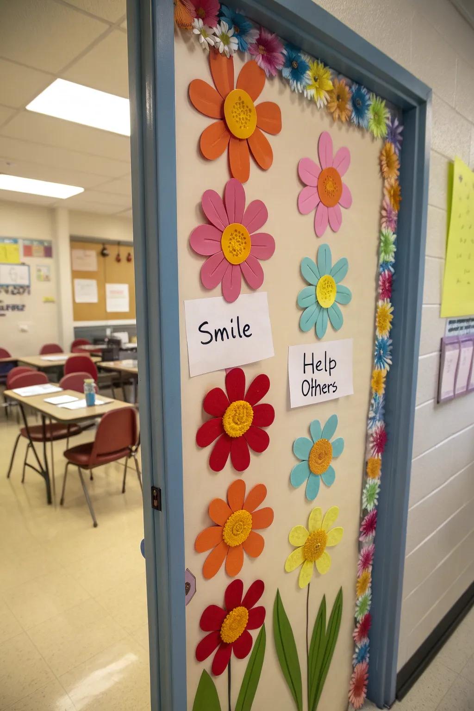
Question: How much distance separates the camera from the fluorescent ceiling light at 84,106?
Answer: 4.43 metres

